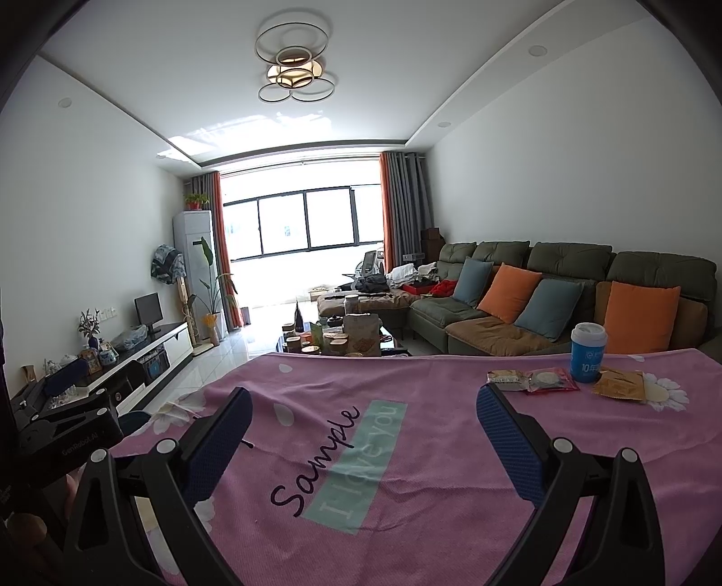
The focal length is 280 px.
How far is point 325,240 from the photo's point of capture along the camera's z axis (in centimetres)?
501.3

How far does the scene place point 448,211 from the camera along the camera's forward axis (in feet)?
10.675

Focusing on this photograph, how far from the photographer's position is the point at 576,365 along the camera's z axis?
0.298 metres

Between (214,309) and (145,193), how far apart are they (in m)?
1.712

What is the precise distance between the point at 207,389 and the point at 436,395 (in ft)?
1.083

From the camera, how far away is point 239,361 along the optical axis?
99.34 inches

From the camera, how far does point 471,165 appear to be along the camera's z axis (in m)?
2.525

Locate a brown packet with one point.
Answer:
(618, 385)

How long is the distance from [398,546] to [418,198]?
4.002 m

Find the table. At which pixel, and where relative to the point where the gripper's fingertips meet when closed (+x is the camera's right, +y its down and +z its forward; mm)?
(428,450), offset (61, 97, 109)

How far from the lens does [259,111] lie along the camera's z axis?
1962mm

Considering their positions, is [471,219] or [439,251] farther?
[439,251]

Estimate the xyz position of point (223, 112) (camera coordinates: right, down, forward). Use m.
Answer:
(-1.278, -1.819, 1.786)

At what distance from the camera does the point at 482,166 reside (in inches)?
92.27

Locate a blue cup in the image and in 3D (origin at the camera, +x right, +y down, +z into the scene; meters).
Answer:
(588, 345), at (0.300, 0.045, 0.279)

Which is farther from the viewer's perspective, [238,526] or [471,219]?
[471,219]

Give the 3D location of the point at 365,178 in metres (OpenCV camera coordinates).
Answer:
(0.034, -2.460, 4.669)

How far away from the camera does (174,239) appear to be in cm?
286.9

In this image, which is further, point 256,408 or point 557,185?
point 557,185

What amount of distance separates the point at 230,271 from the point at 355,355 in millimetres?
3017
